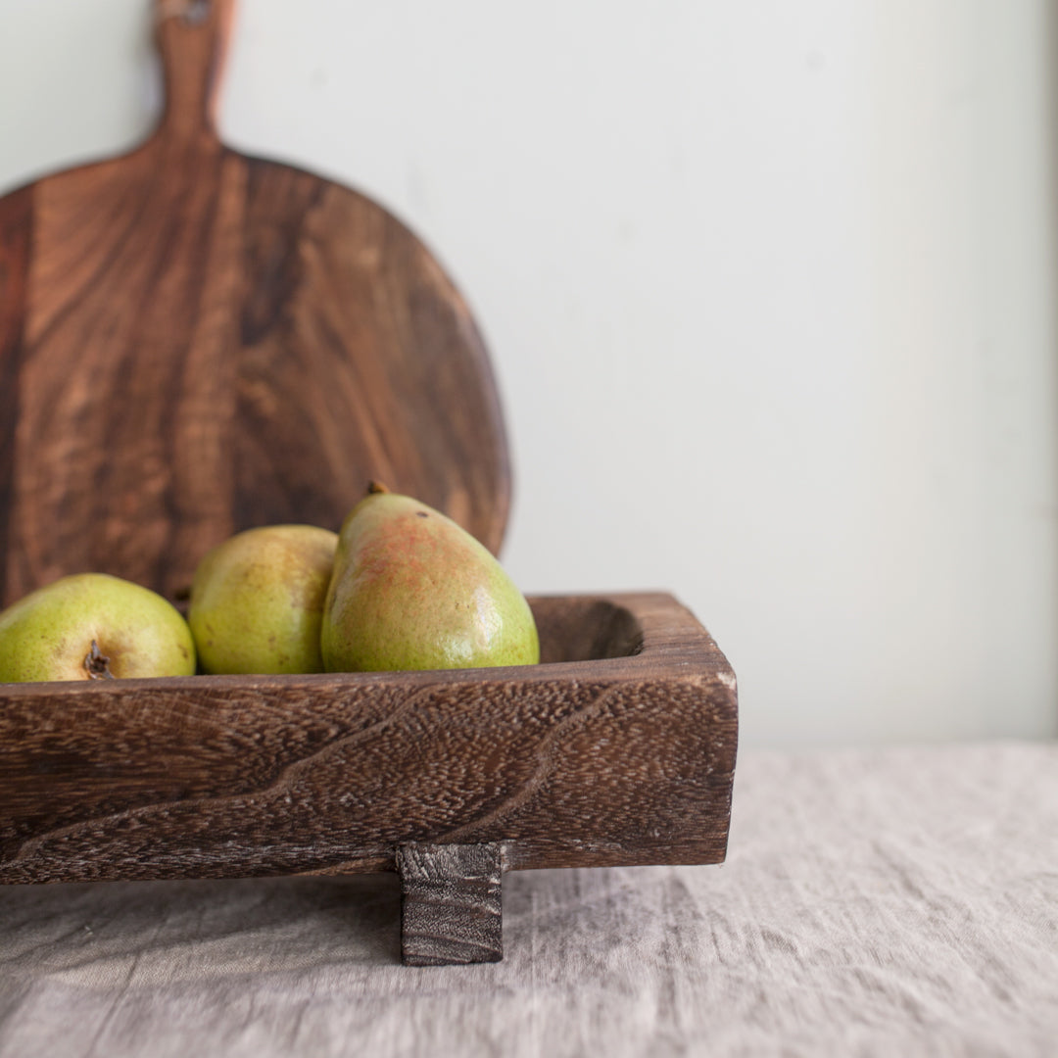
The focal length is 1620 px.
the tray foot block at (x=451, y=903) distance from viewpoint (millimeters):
500
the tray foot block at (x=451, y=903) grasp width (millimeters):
37
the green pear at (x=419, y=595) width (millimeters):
71
